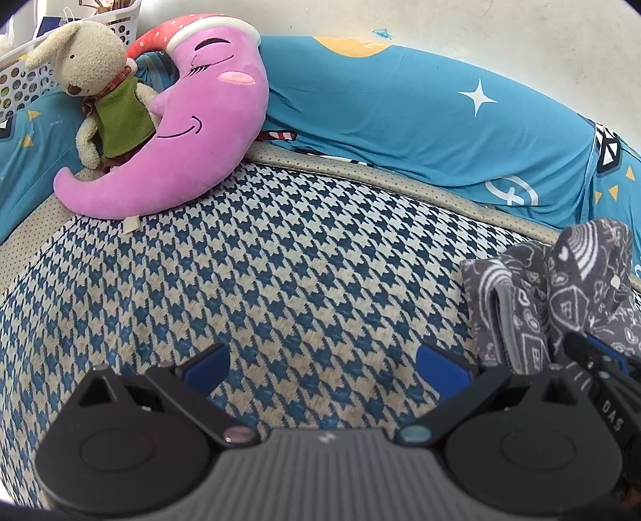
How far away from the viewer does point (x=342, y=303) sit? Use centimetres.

Depth: 24 cm.

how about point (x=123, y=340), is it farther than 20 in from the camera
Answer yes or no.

no

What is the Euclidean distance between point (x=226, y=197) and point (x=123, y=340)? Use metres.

approx 0.19 m

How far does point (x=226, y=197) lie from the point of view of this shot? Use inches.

Looks like 12 in.

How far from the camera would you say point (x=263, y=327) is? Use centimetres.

Point (x=263, y=327) sits about 22 cm away.

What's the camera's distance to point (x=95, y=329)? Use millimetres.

Estimated at 194 mm.

